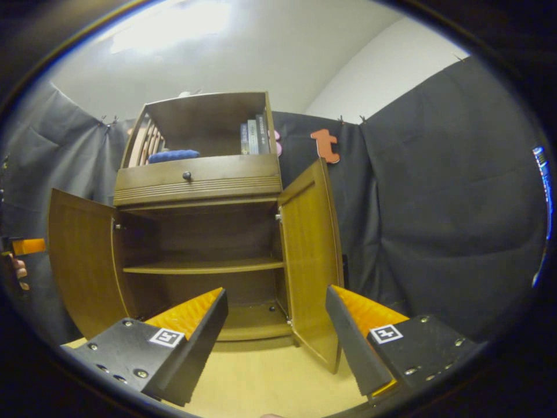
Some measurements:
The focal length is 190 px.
Checking the cabinet located at (198, 180) against the surface at (156, 93), the farther from the camera turns out to be the surface at (156, 93).
The surface at (368, 139) lies at roughly 120.5 cm from the camera.
Relative to the camera, the surface at (401, 124) sits at a depth of 92.1 cm.
In this image, the depth of the surface at (258, 286) is roughly 86.0 cm.
Comparing how far the surface at (229, 337) and the surface at (344, 226) are from the camera, the nearer is the surface at (229, 337).
The surface at (229, 337) and the cabinet located at (198, 180) are 62.1 cm apart.
The camera sees the surface at (381, 205) at a depth of 108.7 cm.
From the surface at (344, 226) to the surface at (381, 205) it is 34.1 cm.
